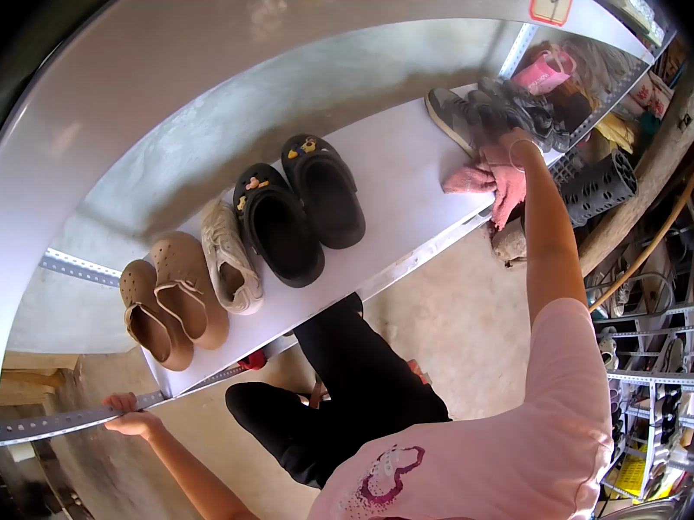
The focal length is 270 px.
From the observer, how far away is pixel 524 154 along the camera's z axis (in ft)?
1.120

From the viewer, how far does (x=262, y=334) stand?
43.8cm

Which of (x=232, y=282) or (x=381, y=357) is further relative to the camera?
(x=381, y=357)

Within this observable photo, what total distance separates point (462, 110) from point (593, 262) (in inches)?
33.15

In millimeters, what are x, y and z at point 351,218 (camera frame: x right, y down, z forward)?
(8, -67, 427)

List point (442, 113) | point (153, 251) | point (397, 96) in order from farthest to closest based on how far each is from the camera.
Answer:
point (397, 96) → point (442, 113) → point (153, 251)

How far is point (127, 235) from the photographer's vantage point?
0.496m

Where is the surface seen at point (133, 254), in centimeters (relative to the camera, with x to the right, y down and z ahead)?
(-61.5, -2.7, 59.2)

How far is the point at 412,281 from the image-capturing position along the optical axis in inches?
46.16

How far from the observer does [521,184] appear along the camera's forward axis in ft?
1.377

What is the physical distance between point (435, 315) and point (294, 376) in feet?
2.272

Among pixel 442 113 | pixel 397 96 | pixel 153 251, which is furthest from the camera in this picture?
pixel 397 96

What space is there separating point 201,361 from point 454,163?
0.631m

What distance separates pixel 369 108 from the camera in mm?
633

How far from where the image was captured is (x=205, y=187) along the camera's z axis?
0.594m

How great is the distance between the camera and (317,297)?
0.448m

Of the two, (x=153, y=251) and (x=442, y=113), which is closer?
(x=153, y=251)

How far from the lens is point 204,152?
0.492m

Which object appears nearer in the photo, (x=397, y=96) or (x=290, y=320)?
(x=290, y=320)

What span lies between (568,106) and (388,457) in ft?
4.287

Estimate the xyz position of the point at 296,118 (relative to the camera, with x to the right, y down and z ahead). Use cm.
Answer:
(-11.9, -33.8, 56.6)

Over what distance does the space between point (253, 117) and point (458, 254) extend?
1.045 m

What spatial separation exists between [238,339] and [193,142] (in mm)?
403
